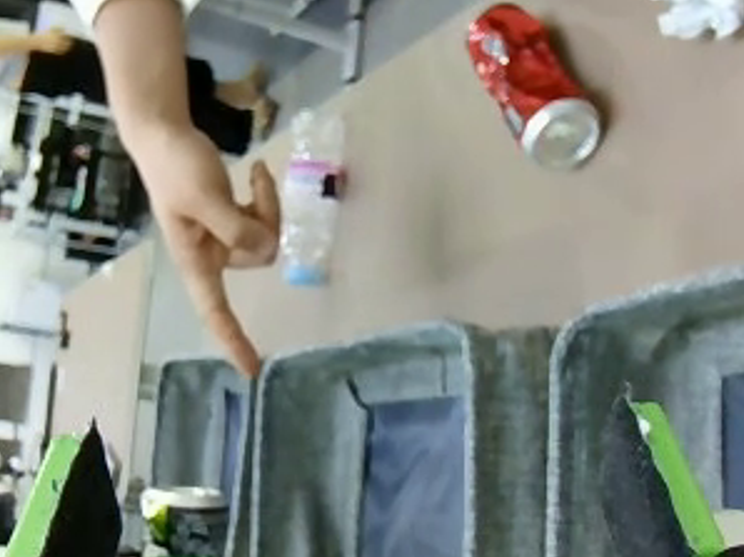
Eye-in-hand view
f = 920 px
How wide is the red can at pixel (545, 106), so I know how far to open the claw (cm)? 4.8 cm
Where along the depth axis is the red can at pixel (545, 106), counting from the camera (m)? 0.534 m
